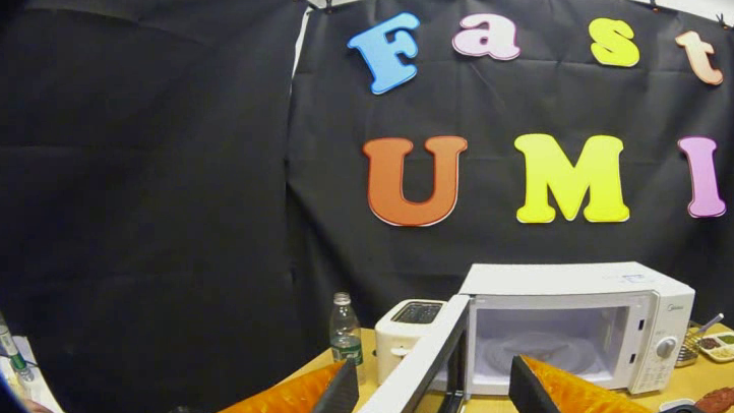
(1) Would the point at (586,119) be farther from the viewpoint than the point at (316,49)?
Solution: No
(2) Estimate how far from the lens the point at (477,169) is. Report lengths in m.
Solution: Approx. 0.88 m
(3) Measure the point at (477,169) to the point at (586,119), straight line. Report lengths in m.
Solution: Approx. 0.38 m
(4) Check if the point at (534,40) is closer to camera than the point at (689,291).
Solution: No
